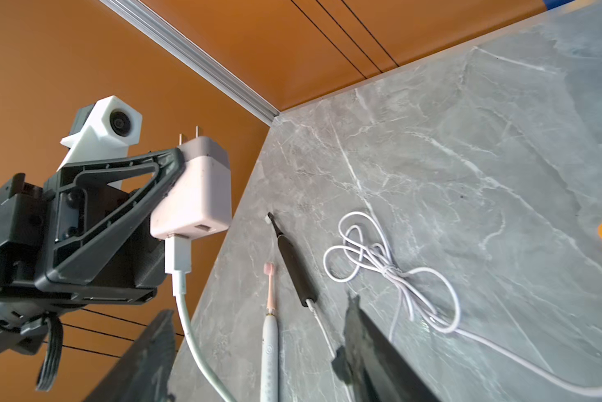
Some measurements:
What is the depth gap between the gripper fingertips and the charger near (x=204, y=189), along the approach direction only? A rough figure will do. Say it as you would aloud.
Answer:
Six centimetres.
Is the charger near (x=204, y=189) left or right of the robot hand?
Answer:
Left.
